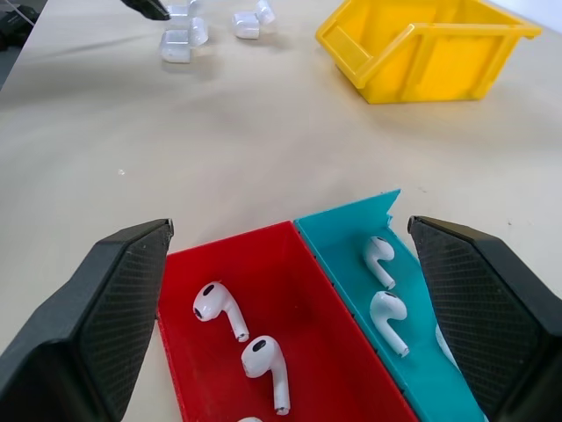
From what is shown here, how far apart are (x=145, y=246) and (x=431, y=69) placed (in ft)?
1.102

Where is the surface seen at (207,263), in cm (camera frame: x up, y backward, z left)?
(-2.7, -17.7, 3.6)

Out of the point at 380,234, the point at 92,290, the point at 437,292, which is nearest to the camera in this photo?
the point at 92,290

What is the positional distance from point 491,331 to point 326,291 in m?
0.102

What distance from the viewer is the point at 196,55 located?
388mm

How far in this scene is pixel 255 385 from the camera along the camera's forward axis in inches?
6.13

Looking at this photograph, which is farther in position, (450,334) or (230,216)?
(230,216)

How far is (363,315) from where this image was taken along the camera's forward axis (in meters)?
0.184

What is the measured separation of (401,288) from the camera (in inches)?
7.81

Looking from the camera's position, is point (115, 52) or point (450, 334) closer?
point (450, 334)

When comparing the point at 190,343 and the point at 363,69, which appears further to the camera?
the point at 363,69

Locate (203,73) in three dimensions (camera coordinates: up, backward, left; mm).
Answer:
(143, -360, 79)

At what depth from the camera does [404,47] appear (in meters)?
0.305

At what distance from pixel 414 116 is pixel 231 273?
0.256 meters

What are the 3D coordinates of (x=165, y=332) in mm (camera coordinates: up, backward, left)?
(-59, -166, 55)

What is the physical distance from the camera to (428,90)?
1.142 ft

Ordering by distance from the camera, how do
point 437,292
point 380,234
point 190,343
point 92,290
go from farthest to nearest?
point 380,234, point 190,343, point 437,292, point 92,290

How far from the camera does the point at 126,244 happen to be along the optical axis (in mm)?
76

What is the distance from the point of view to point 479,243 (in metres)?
0.075

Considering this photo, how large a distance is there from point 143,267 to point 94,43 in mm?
405

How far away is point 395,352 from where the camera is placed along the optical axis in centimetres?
17.1

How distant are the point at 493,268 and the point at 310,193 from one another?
0.182 metres

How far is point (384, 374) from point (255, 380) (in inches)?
2.28
